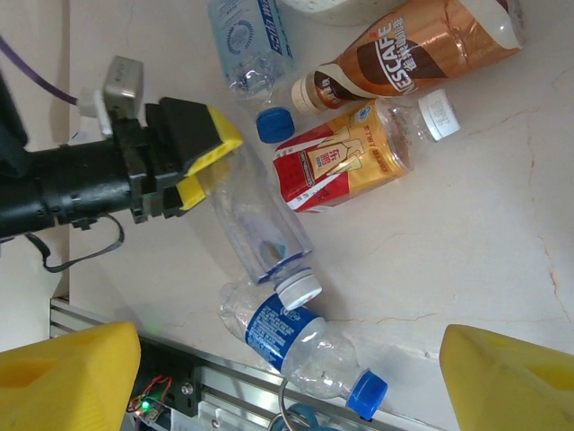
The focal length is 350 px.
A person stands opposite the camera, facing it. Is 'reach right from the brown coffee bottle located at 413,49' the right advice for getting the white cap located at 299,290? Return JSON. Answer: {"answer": "yes"}
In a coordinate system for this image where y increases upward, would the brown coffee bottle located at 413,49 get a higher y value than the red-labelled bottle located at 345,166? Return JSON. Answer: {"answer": "yes"}
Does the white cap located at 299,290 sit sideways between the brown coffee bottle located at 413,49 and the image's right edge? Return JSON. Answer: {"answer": "no"}
